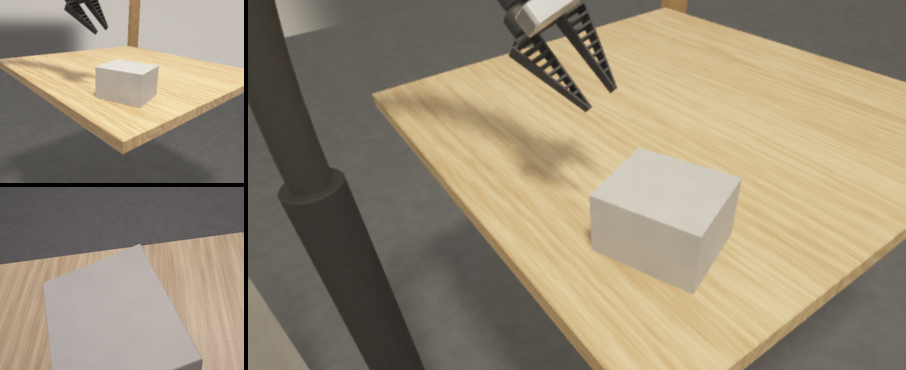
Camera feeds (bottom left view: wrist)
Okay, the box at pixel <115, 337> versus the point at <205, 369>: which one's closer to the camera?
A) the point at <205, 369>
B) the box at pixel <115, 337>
B
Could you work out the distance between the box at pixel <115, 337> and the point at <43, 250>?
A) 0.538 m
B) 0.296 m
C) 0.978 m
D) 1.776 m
D
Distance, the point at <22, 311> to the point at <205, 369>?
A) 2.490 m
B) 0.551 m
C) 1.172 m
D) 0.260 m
D
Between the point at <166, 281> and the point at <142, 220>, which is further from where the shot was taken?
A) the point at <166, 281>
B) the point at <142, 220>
B
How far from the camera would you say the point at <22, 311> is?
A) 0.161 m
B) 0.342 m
B
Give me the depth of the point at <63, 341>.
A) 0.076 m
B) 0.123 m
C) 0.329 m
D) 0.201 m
D
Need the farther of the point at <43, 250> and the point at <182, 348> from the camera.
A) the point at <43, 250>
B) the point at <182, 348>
A
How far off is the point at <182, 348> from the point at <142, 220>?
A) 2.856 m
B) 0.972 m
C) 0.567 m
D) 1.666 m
D
